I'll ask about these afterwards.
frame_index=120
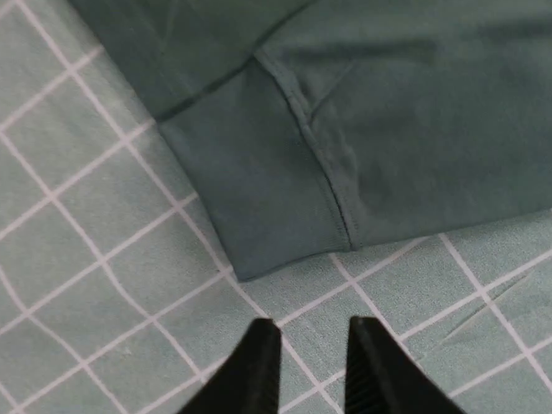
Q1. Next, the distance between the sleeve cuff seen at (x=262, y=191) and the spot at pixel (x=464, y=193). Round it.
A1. around 4 inches

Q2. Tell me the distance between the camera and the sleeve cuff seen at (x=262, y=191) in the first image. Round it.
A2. around 10 inches

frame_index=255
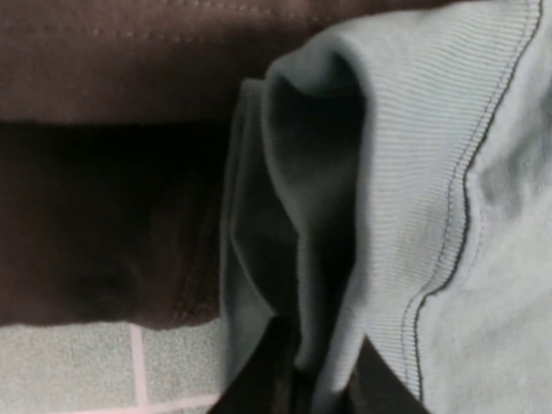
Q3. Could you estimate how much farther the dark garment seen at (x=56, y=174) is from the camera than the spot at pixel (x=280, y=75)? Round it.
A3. around 1 inch

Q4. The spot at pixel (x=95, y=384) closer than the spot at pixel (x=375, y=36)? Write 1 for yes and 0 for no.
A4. 0

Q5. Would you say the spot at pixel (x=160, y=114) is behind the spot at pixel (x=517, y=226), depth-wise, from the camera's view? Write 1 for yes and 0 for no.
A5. 0

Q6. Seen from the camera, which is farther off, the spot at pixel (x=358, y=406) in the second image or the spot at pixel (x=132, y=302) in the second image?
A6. the spot at pixel (x=132, y=302) in the second image

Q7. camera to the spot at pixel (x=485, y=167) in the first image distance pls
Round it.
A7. around 10 inches

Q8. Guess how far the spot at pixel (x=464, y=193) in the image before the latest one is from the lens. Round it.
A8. around 10 inches

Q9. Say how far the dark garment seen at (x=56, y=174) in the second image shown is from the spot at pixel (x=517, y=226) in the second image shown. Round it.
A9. around 5 inches

